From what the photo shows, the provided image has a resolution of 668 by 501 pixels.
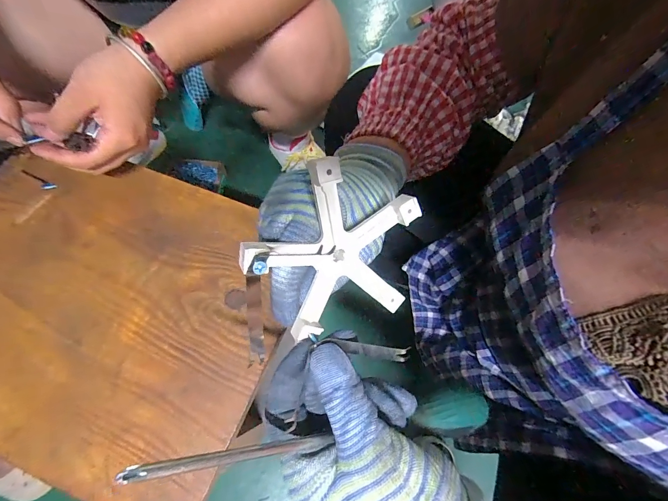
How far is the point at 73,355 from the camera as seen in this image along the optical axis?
31.1cm

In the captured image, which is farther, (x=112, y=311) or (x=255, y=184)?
(x=255, y=184)

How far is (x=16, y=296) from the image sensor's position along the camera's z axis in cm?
32.7

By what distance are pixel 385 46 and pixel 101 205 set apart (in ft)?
3.371

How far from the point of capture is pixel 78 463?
10.89 inches

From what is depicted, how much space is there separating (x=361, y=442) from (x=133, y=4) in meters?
0.663

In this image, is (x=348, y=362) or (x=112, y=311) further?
(x=112, y=311)

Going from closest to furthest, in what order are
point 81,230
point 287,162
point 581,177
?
point 581,177 < point 81,230 < point 287,162

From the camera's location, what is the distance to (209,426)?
0.291m

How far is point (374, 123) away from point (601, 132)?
158mm

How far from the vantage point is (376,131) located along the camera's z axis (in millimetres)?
275

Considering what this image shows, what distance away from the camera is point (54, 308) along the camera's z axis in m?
0.325

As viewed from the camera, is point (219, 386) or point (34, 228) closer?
point (219, 386)

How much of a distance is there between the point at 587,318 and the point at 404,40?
117.0 cm

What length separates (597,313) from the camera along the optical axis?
209 mm

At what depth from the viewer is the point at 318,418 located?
0.202m

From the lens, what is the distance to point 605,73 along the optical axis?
0.893 ft

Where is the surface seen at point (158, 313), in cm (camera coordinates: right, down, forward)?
(-17.3, 6.2, 32.4)

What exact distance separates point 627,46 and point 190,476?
1.617 feet

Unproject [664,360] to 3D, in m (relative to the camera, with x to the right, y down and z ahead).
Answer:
(0.174, 0.058, 0.173)

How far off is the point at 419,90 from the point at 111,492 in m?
0.424

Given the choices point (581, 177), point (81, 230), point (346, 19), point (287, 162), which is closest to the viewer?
point (581, 177)

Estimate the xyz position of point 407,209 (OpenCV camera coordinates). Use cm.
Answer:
(4.6, -2.5, 20.3)
